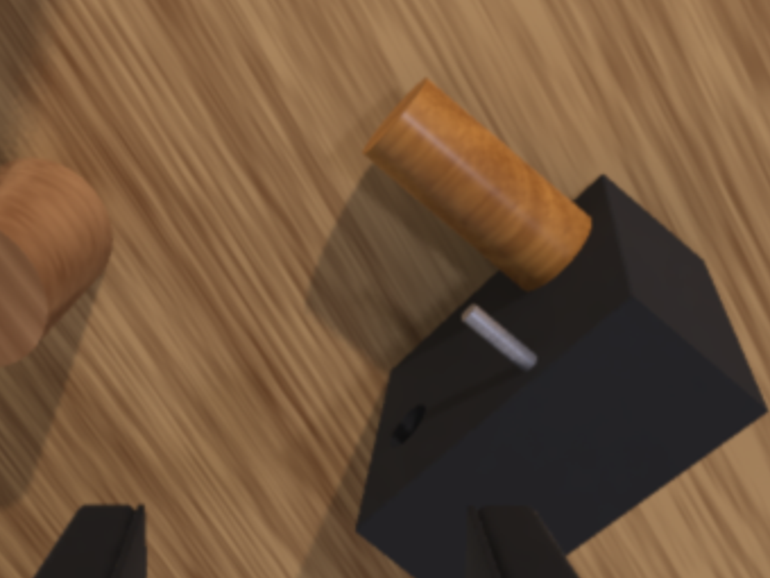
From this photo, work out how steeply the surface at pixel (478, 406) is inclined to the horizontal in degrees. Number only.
89
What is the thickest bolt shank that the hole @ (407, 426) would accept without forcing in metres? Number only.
0.014
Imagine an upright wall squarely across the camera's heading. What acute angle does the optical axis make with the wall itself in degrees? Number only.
28
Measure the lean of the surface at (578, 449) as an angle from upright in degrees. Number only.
90
